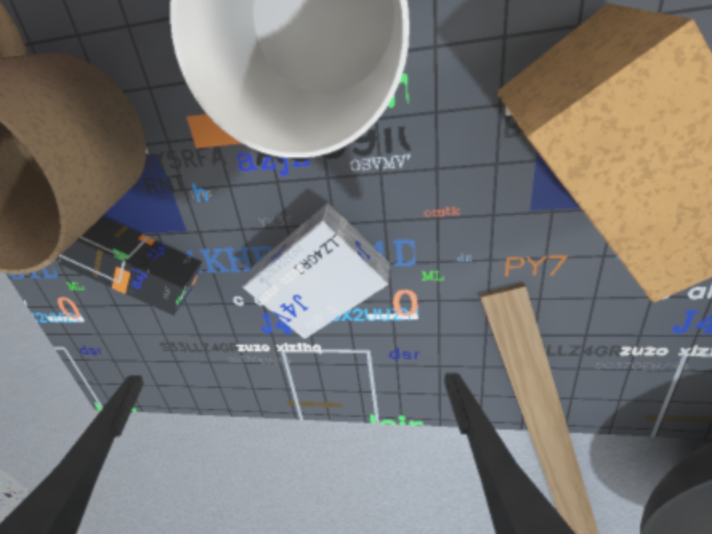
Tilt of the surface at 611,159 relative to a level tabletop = 0°
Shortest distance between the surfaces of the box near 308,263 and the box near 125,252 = 1.1 inches
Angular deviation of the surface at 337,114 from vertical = 4°
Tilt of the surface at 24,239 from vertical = 3°
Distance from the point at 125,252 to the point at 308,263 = 3.7 inches
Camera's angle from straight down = 35°
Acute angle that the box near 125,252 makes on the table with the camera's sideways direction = 27°
